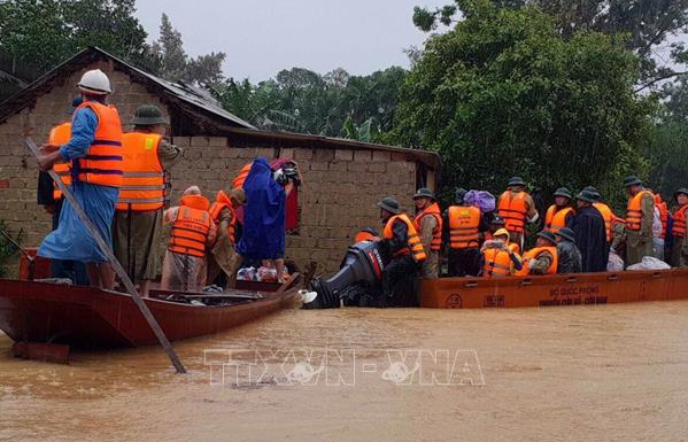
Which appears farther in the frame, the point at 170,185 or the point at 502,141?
the point at 502,141

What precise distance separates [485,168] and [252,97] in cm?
1038

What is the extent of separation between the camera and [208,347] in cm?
626

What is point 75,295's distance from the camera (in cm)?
503

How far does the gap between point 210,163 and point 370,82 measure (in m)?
16.4

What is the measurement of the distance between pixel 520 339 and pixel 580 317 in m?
2.05

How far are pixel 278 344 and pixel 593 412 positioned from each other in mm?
2710

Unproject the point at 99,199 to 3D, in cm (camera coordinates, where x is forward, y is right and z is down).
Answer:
(563, -163, -15)

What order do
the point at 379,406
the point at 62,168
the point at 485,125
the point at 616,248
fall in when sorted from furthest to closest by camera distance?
the point at 485,125
the point at 616,248
the point at 62,168
the point at 379,406

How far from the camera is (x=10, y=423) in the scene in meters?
3.91

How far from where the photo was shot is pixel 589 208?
10895 mm

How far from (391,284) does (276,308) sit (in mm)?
1777

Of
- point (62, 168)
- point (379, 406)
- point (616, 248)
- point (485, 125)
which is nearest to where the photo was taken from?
point (379, 406)

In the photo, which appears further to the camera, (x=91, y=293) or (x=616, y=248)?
(x=616, y=248)

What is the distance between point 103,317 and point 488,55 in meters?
13.6

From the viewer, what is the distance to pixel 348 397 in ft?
15.5

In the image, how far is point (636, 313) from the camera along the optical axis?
921 centimetres

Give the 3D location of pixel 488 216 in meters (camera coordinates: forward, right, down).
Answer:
(11.97, 2.06, -0.07)

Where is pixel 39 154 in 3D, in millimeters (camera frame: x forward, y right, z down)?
(5340, -1927, -422)

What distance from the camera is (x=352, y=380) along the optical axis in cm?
517

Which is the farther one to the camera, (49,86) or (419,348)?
(49,86)

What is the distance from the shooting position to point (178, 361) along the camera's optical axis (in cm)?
523

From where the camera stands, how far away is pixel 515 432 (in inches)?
162
